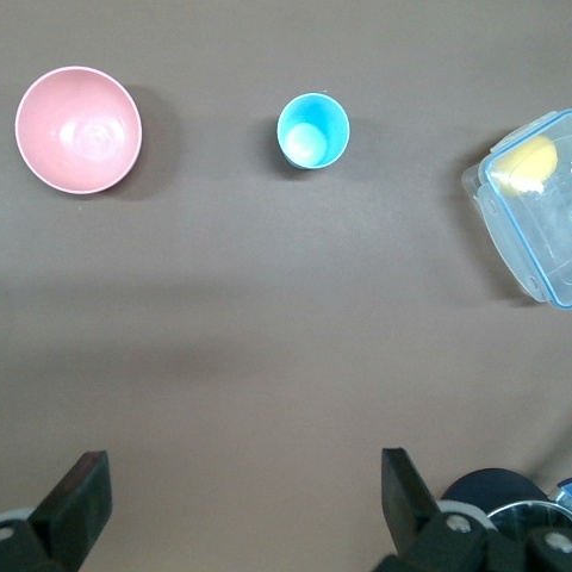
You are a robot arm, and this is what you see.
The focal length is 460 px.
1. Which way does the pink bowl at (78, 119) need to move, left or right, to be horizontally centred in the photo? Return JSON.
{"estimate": "right"}
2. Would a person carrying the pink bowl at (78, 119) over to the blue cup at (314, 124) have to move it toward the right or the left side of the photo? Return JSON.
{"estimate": "right"}
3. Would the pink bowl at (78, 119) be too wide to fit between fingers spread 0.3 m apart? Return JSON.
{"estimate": false}
